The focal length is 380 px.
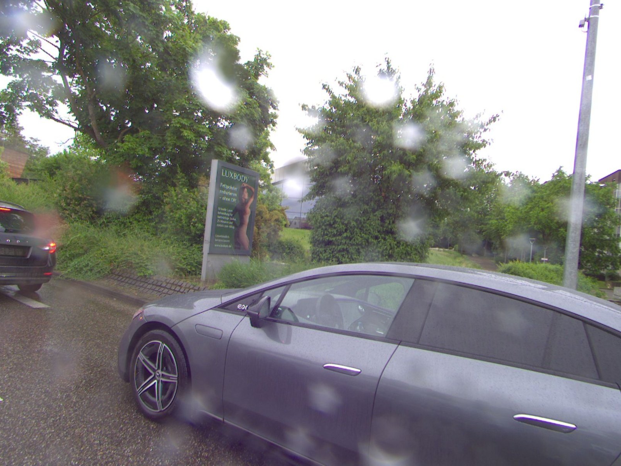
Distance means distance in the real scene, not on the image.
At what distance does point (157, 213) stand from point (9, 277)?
17.9 feet

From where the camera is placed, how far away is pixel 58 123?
13398 millimetres

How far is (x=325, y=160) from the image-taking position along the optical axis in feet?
24.6

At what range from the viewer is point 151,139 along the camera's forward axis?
1099 centimetres

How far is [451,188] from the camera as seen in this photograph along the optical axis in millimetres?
7339

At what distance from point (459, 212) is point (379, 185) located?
1724mm

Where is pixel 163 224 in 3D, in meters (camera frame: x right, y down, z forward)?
(-4.11, -0.24, 10.76)

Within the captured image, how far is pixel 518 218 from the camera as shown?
130 feet

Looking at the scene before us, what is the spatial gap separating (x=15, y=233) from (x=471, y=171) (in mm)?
7570

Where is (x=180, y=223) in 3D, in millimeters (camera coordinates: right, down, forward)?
(-3297, -244, 9765)

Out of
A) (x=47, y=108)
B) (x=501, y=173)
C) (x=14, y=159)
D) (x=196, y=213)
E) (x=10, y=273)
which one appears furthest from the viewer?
(x=14, y=159)

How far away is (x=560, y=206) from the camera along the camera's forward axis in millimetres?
36477

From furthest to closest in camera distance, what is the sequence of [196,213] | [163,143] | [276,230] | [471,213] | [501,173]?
[163,143] → [276,230] → [196,213] → [471,213] → [501,173]

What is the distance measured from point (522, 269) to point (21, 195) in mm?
30664

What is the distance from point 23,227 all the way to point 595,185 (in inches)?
1826

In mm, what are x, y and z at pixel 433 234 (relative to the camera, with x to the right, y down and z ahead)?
(2575, 25, 7998)

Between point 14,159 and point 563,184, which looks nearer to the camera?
point 563,184

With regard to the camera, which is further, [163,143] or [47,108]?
[47,108]

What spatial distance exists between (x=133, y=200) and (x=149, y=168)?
1148 mm

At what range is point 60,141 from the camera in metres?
14.4

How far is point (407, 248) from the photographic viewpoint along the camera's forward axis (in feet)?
24.9

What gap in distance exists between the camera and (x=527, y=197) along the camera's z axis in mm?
41900

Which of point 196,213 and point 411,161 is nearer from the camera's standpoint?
point 411,161
